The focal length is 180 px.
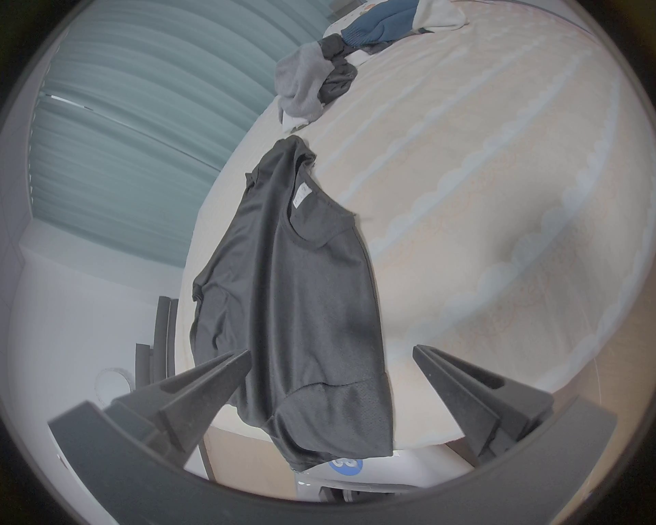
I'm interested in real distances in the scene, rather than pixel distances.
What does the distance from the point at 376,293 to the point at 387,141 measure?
163mm

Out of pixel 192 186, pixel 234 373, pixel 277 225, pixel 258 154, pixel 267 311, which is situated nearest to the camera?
pixel 234 373

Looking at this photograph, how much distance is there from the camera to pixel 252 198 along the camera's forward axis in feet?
1.15

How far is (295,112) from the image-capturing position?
0.28m

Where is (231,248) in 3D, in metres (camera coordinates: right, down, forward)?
(-0.209, -0.030, 0.357)

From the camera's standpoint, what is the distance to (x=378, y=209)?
153mm

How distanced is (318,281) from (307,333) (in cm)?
5.1

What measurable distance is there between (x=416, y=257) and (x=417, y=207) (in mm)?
41

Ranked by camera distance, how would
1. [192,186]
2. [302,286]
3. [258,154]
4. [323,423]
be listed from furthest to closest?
[192,186] → [258,154] → [302,286] → [323,423]

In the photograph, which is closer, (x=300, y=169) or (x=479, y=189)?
(x=479, y=189)

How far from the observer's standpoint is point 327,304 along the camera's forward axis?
15.7cm

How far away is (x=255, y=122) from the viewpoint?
2.860 feet

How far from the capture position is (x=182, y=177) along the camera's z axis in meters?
1.22

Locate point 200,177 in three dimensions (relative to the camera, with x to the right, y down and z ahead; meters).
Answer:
(-1.155, -0.776, 1.291)

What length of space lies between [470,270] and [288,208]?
227mm

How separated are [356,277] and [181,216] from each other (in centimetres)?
214.4

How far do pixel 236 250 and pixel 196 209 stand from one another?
174.8 cm

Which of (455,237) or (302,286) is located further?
(302,286)

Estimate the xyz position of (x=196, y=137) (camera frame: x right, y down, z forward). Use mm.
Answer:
(-1050, -1002, 1025)

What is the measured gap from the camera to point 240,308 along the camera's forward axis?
26.7 cm

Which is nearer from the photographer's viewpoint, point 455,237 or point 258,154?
point 455,237

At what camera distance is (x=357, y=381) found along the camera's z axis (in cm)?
11.5

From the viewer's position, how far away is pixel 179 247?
71.51 inches
